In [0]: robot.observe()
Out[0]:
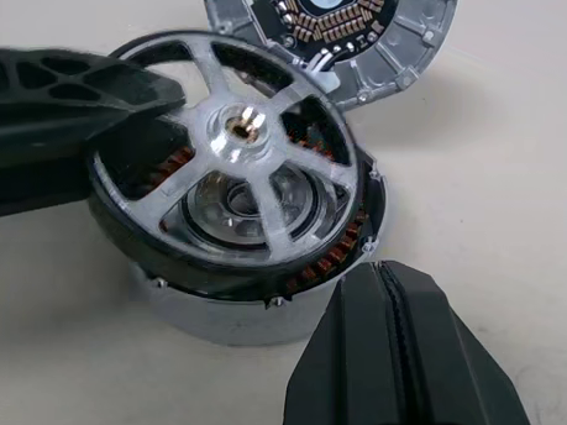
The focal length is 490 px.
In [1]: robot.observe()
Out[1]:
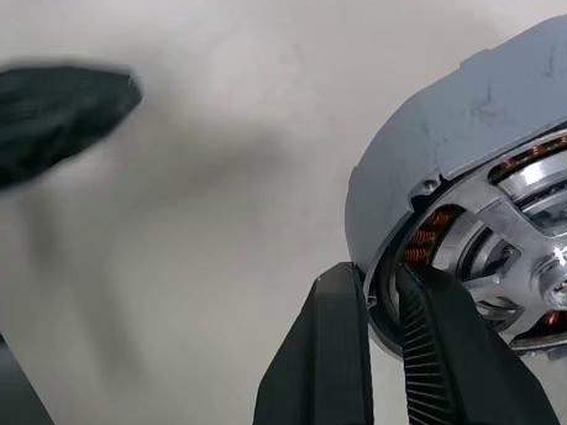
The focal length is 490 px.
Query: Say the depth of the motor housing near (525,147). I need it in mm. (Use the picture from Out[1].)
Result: That's 72 mm.
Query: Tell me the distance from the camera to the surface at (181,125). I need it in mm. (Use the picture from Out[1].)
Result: Maybe 217 mm.
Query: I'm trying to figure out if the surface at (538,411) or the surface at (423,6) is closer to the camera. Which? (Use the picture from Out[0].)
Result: The surface at (538,411) is nearer the lens.
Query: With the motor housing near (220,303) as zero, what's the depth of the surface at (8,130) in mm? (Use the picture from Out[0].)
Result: Roughly -33 mm.
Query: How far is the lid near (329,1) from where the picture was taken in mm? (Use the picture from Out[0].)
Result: I'd estimate 179 mm.
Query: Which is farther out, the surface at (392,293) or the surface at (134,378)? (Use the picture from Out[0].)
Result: The surface at (134,378) sits farther back.
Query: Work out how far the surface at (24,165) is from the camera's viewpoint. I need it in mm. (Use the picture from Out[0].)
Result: Somewhere near 108 mm.
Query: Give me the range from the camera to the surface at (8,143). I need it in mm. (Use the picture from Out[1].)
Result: The camera is 135 mm from the surface at (8,143).
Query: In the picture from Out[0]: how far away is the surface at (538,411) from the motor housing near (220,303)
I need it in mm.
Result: Roughly 105 mm in a straight line.
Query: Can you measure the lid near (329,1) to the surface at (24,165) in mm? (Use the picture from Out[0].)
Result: About 121 mm apart.
